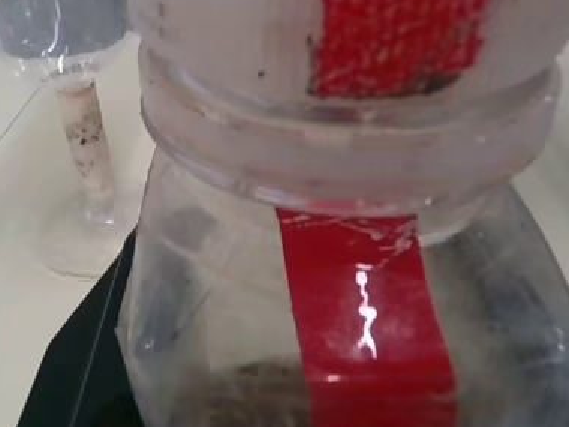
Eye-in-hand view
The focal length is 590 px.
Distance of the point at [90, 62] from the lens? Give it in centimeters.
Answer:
approx. 22cm
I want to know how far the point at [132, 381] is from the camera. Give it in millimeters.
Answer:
approx. 65mm
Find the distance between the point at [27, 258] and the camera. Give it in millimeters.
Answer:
approx. 287mm
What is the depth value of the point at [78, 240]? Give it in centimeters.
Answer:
approx. 29cm
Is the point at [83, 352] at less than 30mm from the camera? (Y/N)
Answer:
N
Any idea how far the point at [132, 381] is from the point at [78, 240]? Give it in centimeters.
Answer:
approx. 25cm
